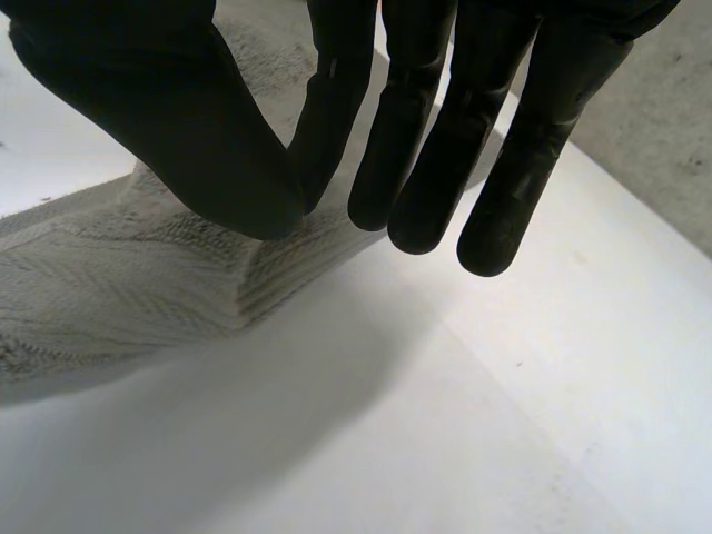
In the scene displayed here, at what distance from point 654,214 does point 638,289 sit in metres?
0.299

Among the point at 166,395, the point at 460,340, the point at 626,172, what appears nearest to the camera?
the point at 166,395

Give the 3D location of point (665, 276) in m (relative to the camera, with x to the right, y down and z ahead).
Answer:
(0.310, 0.013, 0.430)

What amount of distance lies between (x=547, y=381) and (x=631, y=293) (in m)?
0.185

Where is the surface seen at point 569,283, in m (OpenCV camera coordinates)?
(0.157, 0.014, 0.315)

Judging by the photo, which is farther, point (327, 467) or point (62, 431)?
point (327, 467)

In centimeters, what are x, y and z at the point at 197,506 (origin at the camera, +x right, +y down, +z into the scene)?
(-4.4, 6.9, 12.3)

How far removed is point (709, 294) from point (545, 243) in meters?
0.261

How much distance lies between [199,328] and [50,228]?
6.6cm

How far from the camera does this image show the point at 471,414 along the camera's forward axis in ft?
0.621

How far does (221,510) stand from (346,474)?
4.2 centimetres

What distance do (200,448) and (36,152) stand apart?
0.138 meters

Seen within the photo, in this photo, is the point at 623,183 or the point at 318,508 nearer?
the point at 318,508

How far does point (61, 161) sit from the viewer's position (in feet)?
0.588

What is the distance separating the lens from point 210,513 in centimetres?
12.3

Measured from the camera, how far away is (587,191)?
50.2 centimetres

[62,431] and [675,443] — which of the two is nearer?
[62,431]

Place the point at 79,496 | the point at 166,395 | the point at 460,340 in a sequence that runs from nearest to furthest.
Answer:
1. the point at 79,496
2. the point at 166,395
3. the point at 460,340

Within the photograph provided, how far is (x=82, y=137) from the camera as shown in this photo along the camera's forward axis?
0.191 metres

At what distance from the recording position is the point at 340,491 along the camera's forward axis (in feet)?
0.468

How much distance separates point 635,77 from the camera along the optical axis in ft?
1.905

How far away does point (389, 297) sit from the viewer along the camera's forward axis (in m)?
0.216

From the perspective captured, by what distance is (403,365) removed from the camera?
0.190 m
